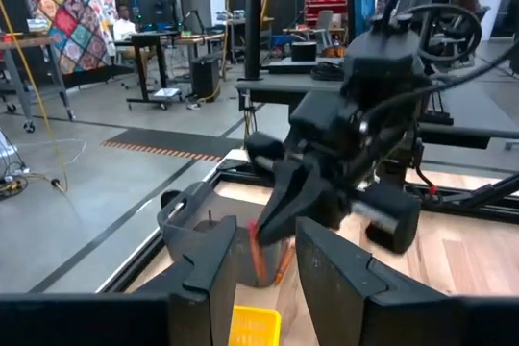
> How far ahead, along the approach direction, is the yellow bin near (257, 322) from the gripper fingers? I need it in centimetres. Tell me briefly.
17.7 cm from the fingertips.
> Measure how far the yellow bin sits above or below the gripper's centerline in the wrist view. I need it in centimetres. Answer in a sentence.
It's 22.1 cm down.
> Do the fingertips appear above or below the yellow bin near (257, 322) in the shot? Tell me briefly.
The fingertips appear above the yellow bin near (257, 322) in the shot.
